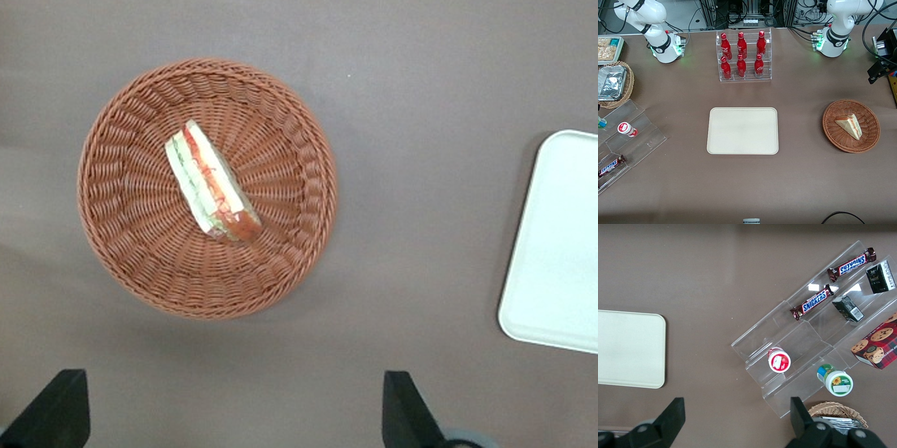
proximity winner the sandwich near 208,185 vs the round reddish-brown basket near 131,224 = sandwich
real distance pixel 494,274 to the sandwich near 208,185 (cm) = 37.6
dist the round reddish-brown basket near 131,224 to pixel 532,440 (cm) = 58.7
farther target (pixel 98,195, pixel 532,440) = pixel 532,440
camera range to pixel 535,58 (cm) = 60.1
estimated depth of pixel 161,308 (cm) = 57.4
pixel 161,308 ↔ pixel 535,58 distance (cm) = 52.9
